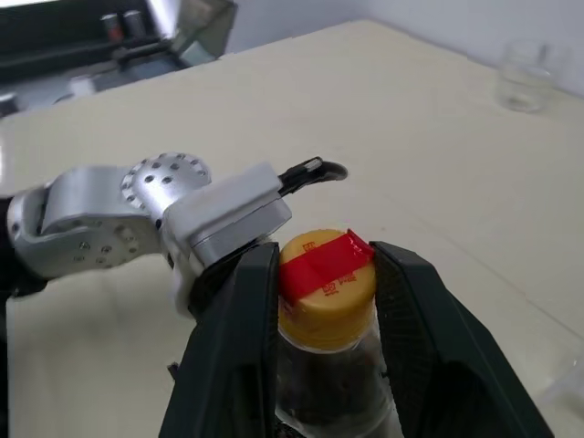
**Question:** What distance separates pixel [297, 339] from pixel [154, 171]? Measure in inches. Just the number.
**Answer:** 6.3

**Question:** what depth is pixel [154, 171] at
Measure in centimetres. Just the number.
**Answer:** 22.2

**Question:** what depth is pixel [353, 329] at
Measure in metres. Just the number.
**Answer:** 0.102

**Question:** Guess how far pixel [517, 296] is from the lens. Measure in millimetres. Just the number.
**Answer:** 309

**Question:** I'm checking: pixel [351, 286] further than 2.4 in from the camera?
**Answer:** yes

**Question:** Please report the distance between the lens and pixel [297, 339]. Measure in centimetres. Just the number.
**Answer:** 10.5

